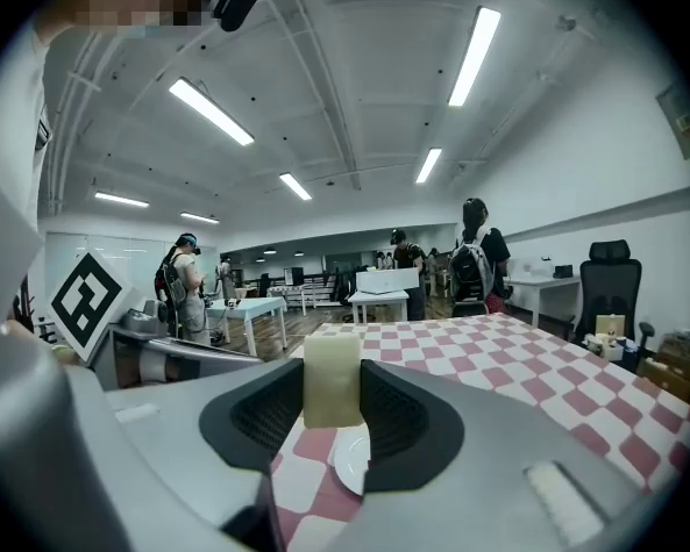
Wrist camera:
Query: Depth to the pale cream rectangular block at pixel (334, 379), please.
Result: 0.10 metres
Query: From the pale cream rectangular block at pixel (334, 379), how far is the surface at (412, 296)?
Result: 2.24 metres
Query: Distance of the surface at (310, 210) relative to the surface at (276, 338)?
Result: 3.78 metres
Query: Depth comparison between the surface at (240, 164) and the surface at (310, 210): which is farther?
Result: the surface at (310, 210)
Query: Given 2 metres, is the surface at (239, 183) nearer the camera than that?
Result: nope
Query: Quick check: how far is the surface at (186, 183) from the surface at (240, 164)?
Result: 1.75 metres
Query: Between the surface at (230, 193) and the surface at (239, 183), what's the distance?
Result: 0.70 metres
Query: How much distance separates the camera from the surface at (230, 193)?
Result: 4.37 metres
